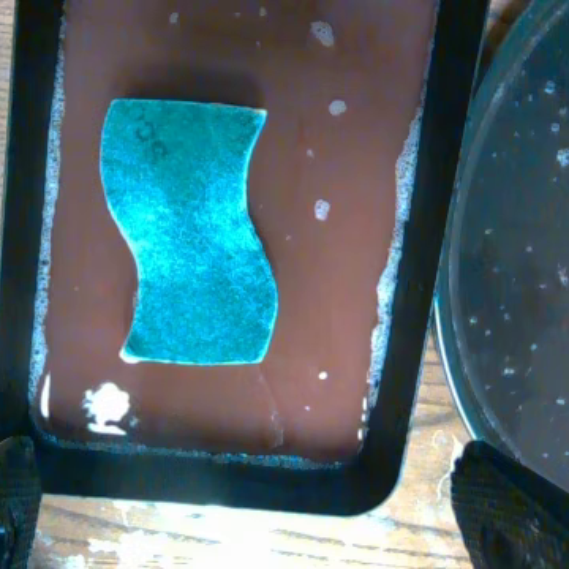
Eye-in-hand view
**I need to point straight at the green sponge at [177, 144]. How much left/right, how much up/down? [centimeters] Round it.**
3cm to the left, then 3cm up

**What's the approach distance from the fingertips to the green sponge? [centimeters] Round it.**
about 15cm

